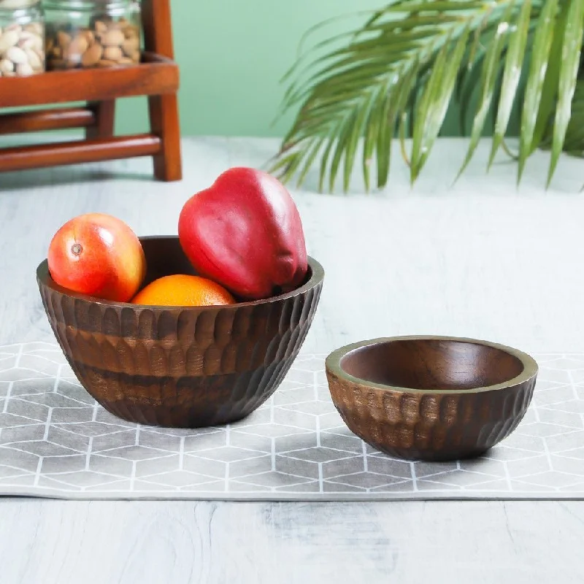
1. Estimate depth: the orange. Give it in mm.
About 1152 mm
2. Along the viewing direction, how far away is pixel column 525, row 493? Give it in mm.
About 1096 mm
3. By how much does the camera's distance to pixel column 434, row 320 exceed its distance to pixel column 366, row 466? Give it in mm.
About 425 mm
4. Is the gap between the camera and pixel column 441, row 357 smaller than 3000 mm? True or false?
True
5. I need the actual distance from the orange located at column 183, row 292 to pixel column 366, row 466, not the on-screen one. Give it in mm.
About 182 mm
6. Distance from pixel column 441, row 357 to pixel column 434, row 320? Give it in mm.
About 376 mm
